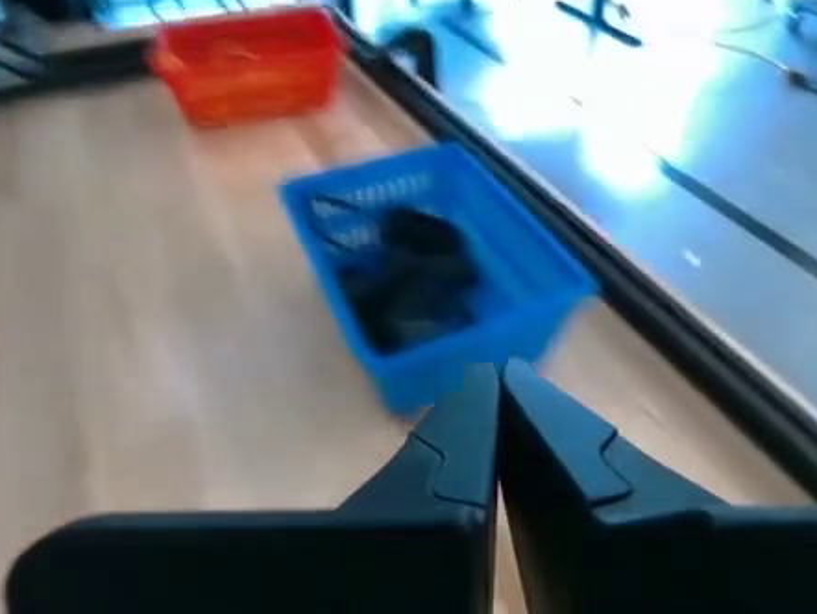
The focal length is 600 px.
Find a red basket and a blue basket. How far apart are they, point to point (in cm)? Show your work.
Red basket: pixel (246, 65), depth ~ 48.1 cm
Blue basket: pixel (431, 180), depth ~ 37.3 cm
Gap in the image plane ~ 18.8 cm
Depth gap = 48.1 - 37.3 = 10.8 cm
Distance = sqrt(gap in the image plane**2 + depth gap**2) = sqrt(18.8**2 + 10.8**2) = 21.7 cm
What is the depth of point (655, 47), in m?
2.920
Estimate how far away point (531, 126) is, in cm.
232.9
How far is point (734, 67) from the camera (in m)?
2.733
